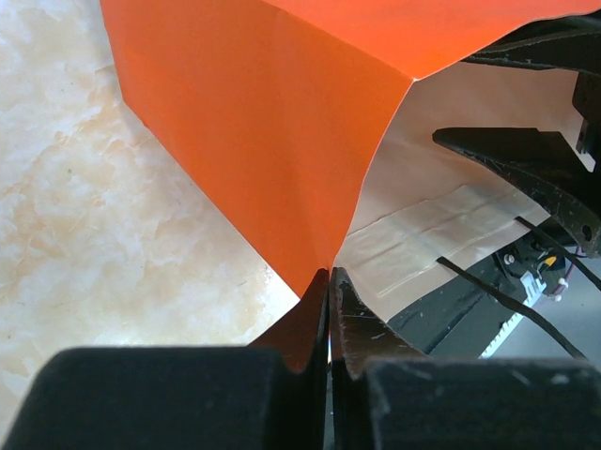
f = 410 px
Query: The spot at pixel 64,166 is how far from the camera? I need it in cm.
Result: 29.7 centimeters
Query: Can you tell how far the spot at pixel 223,220 is from the camera? I need it in cm.
Result: 34.6 centimeters
Query: Which lies at a shorter distance from the camera: the spot at pixel 82,155 or the spot at pixel 480,142?
Result: the spot at pixel 480,142
Query: Calculate the distance from the spot at pixel 82,155 to the spot at pixel 480,142. I need it in cm.
Result: 27.2 centimeters
Query: Looking at this photo, what's the depth of the spot at pixel 122,157? I need it in cm.
Result: 31.6 centimeters
Query: Estimate the real-world distance between the spot at pixel 122,157 and the spot at pixel 415,208. I need it in cm.
Result: 22.0 centimeters
Query: Please tell me the depth of the spot at pixel 415,208 as seen from the camera. I need it in cm.
Result: 24.3 centimeters
Query: depth of the spot at pixel 382,38
I need it in cm.
Result: 9.8 centimeters
